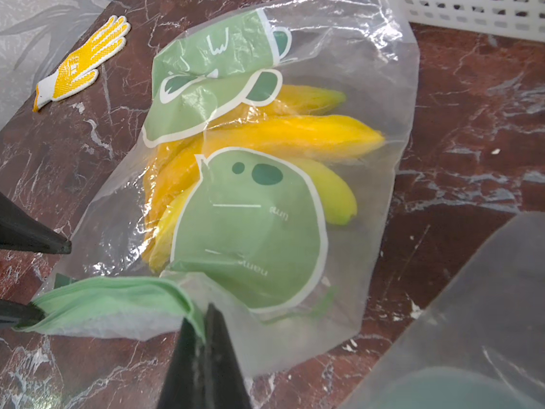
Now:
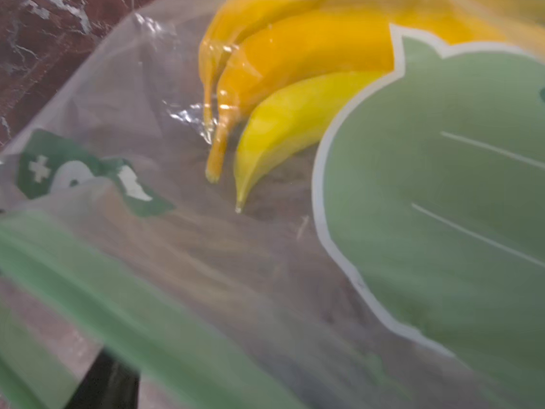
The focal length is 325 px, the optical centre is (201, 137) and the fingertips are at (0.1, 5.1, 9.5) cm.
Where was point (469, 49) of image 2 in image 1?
[212, 157]
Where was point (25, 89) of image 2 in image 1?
[79, 201]
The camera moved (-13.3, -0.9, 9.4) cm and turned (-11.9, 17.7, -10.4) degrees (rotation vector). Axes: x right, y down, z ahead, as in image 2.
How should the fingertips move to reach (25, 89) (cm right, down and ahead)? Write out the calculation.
In image 1: (79, 201)
Lens distortion: small
Without the rotation = (79, 201) rotated by (11.9, -17.7, 10.4) degrees = (-58, 101)
Shift in x = -58 - 25 = -83 px
Pixels from centre = -58 - 201 = -259 px
Depth = (focal length · move right - pixels from centre · move ahead) / shift = (325 · (-13.3) - (-259) · 9.4) / (-83) = (-4322.5 - (-2434.6)) / (-83) = -1887.9 / (-83) = 22.7 cm
Right of the camera ≈ -12.2 cm
Down from the camera ≈ -3.1 cm
Offset = (right, down, depth) - fingertips = (-12.2, -3.1, 22.7) - (0.1, 5.1, 9.5) = (-12.3, -8.2, 13.2) cm
Between the fingers? no
